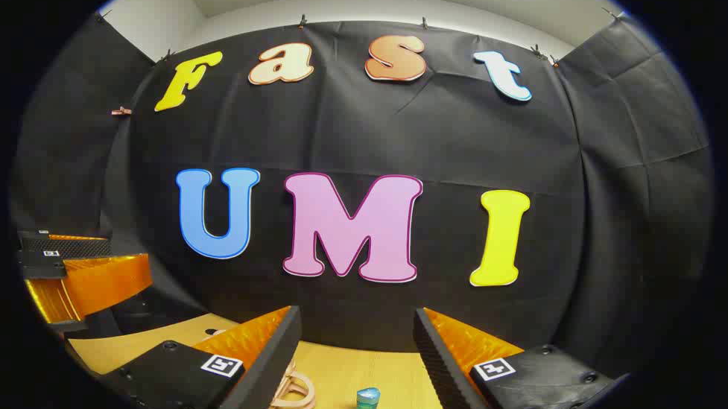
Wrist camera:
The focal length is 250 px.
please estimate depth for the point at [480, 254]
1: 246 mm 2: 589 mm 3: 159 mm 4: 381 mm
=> 2
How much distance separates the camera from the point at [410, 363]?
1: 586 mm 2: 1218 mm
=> 1
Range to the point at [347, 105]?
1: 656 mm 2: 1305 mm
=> 1
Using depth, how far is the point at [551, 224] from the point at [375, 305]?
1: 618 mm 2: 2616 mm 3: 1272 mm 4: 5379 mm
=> 1
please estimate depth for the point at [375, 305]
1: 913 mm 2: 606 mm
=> 2
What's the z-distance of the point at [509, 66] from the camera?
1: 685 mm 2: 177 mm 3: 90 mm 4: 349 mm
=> 1
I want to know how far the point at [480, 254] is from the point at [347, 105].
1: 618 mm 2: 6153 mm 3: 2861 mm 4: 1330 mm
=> 1
